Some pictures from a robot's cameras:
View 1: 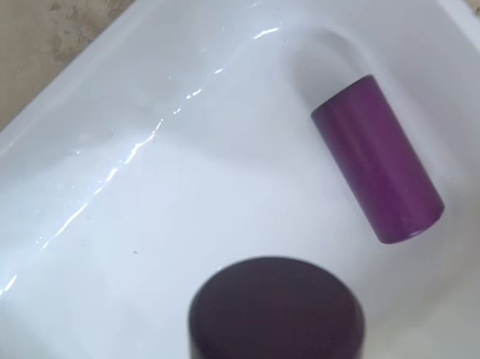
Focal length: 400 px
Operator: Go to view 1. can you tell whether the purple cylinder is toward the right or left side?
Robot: right
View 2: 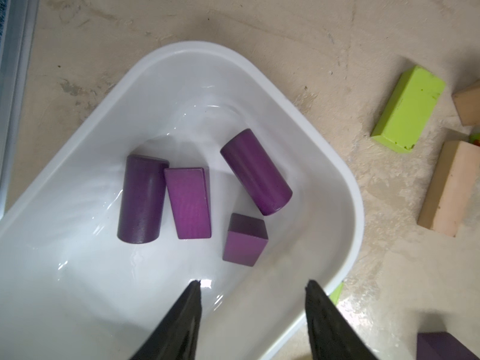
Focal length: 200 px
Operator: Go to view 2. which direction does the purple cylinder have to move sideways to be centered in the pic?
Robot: right
